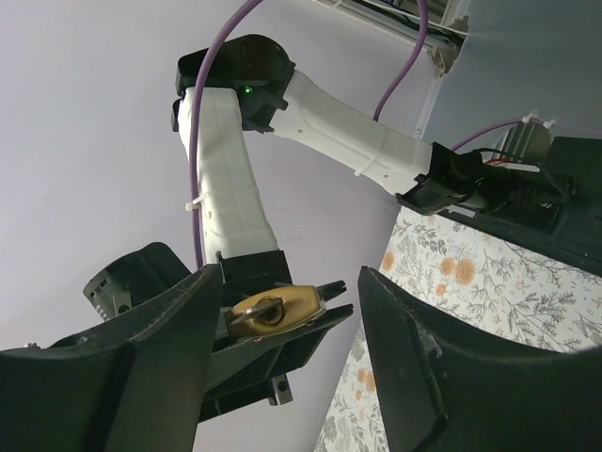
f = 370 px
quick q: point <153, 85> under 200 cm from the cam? Yes.
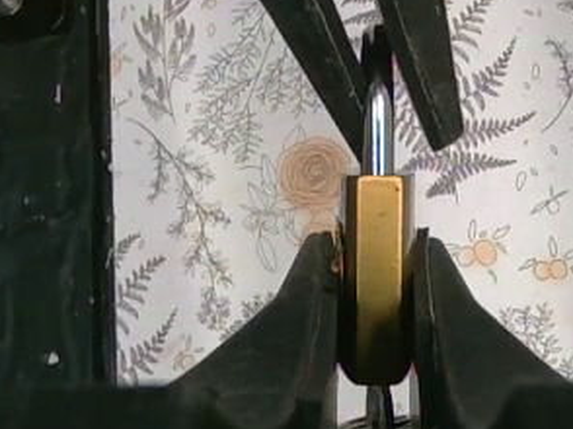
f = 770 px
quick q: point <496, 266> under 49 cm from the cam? Yes.
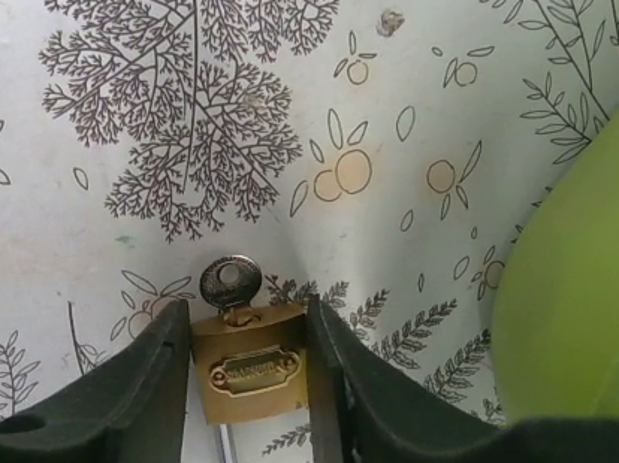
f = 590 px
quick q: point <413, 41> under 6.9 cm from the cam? No.
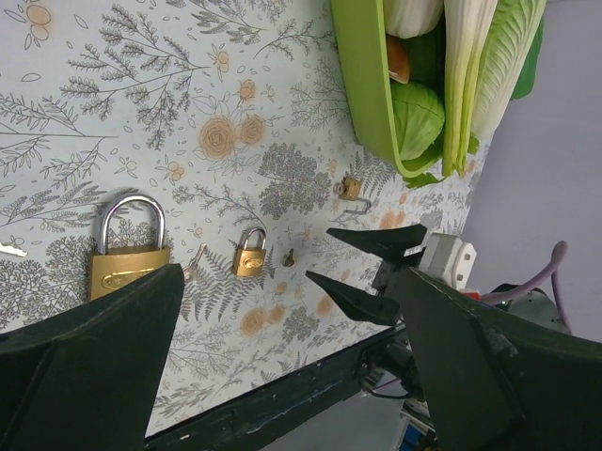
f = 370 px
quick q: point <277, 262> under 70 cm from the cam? Yes.
